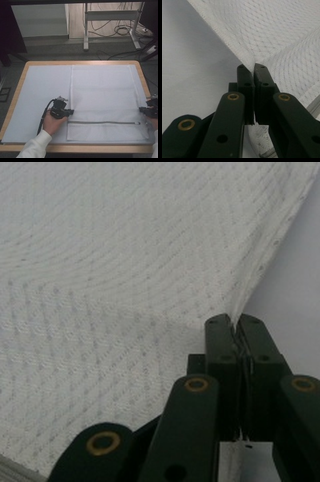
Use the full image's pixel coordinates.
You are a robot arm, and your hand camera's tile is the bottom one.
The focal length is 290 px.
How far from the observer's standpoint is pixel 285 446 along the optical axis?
6.4cm

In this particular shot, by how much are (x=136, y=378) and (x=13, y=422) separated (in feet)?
0.16

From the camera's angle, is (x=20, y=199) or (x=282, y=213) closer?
(x=282, y=213)

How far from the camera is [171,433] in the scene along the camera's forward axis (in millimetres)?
56

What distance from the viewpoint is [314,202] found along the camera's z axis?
0.484 ft

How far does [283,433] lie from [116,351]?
7.6 cm

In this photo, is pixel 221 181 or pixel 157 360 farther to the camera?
pixel 221 181

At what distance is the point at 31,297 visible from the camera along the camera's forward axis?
5.80 inches

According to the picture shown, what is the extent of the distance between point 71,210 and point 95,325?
0.08 m

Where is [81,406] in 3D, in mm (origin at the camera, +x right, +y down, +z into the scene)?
(-29, 33, 118)

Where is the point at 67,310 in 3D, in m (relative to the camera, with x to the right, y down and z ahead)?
(-0.041, -0.005, 0.139)

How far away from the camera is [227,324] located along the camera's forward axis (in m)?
0.10

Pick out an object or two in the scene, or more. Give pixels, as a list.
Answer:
- mesh bag (92, 282)

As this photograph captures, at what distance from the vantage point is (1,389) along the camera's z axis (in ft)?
0.42

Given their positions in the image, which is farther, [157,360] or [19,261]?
[19,261]

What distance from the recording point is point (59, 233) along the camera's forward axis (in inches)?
6.74

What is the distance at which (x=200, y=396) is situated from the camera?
6.6 cm

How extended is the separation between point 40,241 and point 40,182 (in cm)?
4.7
